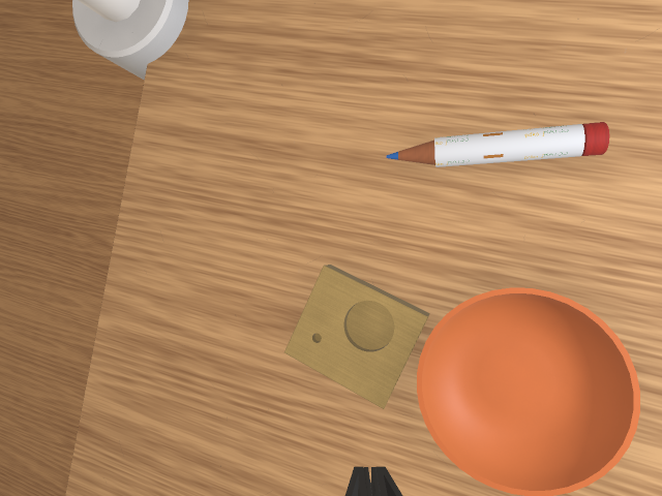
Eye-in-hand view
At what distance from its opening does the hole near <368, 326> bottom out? 0.3 in
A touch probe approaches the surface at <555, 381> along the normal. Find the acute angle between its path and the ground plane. 90°
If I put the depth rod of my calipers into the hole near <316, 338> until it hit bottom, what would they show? 0.2 in
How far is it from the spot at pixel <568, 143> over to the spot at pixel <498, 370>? 5.3 in
